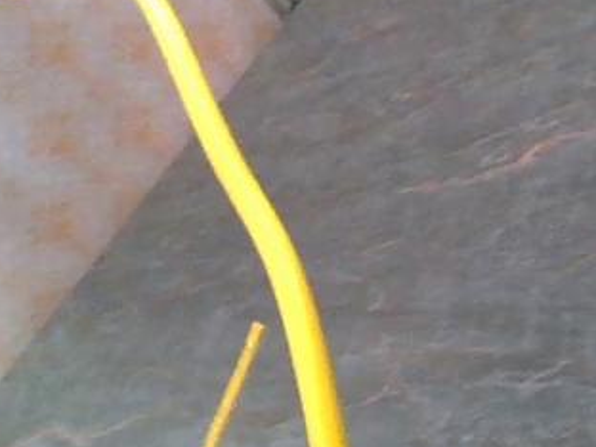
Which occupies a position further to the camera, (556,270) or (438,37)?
(438,37)

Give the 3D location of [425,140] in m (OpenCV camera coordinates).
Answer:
(0.097, -0.063, 0.563)

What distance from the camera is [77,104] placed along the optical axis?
2.756 ft

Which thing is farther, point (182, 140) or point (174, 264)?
point (182, 140)

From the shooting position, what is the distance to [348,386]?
44.3 cm

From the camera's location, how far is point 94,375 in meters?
0.632

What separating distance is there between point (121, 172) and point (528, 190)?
543 millimetres

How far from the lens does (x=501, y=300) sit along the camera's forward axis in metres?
0.413

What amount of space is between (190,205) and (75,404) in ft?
0.696

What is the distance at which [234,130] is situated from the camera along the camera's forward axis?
780mm

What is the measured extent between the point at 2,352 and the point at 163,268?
0.249 m

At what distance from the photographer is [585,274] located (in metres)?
0.388

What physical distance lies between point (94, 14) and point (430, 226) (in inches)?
20.44

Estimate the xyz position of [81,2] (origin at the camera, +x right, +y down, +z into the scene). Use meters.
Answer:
(-0.230, -0.236, 0.833)

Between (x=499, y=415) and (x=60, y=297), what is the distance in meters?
0.599

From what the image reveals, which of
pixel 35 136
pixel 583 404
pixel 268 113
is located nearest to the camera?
pixel 583 404

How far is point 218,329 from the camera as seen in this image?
56.6cm

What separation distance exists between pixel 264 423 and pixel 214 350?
0.316 feet

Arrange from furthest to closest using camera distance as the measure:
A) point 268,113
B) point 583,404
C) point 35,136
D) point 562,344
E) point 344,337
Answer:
1. point 35,136
2. point 268,113
3. point 344,337
4. point 562,344
5. point 583,404

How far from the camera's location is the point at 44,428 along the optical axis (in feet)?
2.056

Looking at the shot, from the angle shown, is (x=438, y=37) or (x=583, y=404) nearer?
(x=583, y=404)

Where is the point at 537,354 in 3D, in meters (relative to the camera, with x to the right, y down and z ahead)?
(0.124, 0.068, 0.374)

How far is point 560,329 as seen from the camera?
0.375 m
